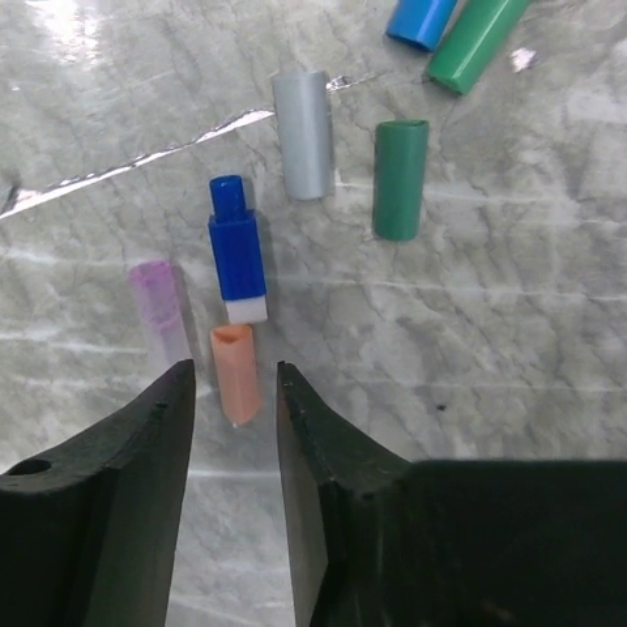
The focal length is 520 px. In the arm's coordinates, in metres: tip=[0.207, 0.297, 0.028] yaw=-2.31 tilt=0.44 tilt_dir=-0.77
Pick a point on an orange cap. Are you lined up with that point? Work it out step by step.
Orange cap: pixel (238, 372)
Spot straight below the gripper: (233, 359)
Offset right in the picture ≈ 0.001 m
Offset up in the picture ≈ -0.006 m
Picture right, in the arm's axes = (cos(yaw), sin(yaw)) = (cos(-2.31), sin(-2.31)) = (-0.674, -0.739)
Picture up, in the arm's axes = (-sin(yaw), cos(yaw)) = (0.739, -0.674)
Move = offset right · picture right + offset up · picture up = 0.001 · (-0.674, -0.739) + (-0.006) · (0.739, -0.674) = (-0.005, 0.003) m
Target = tip + move = (0.207, 0.297) + (-0.005, 0.003) = (0.202, 0.300) m
Length of the move = √((-0.005)² + 0.003²) = 0.006 m
Lined up (within 0.02 m)? 0.006 < 0.02, so yes
